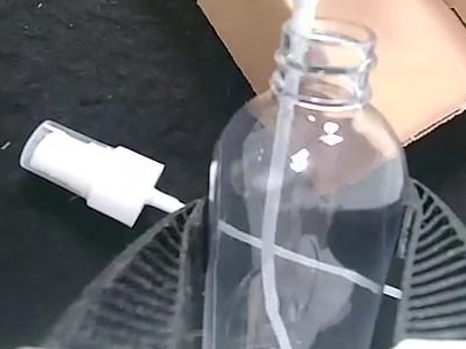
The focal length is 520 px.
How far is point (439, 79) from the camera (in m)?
0.270
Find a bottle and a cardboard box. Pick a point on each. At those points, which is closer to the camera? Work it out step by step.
Bottle: at (289, 327), depth ≈ 10.9 cm
Cardboard box: at (460, 12), depth ≈ 29.2 cm
Compare the depths: 10.9 < 29.2
Answer: bottle
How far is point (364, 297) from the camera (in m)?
0.109
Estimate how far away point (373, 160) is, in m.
0.104
